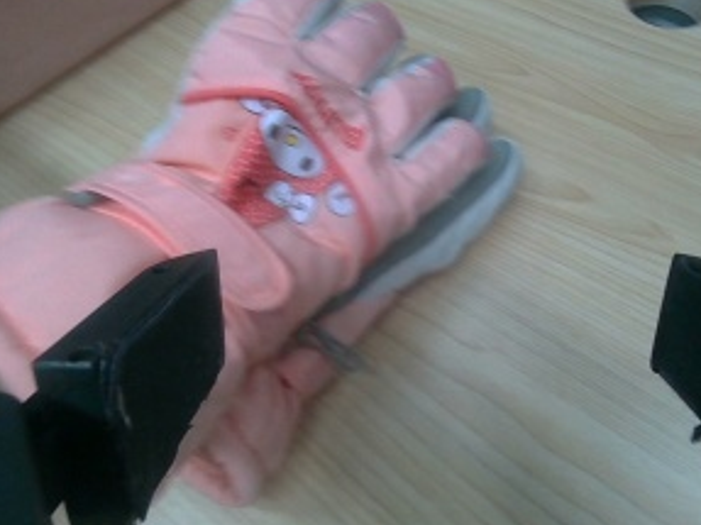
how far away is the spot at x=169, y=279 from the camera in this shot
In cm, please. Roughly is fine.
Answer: 8 cm
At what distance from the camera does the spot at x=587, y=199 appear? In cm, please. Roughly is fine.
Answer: 24 cm
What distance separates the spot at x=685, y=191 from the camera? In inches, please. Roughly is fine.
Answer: 9 in
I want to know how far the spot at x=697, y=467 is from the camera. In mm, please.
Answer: 178 mm
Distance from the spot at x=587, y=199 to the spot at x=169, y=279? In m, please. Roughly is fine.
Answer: 0.21 m
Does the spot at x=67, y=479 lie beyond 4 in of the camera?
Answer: nope
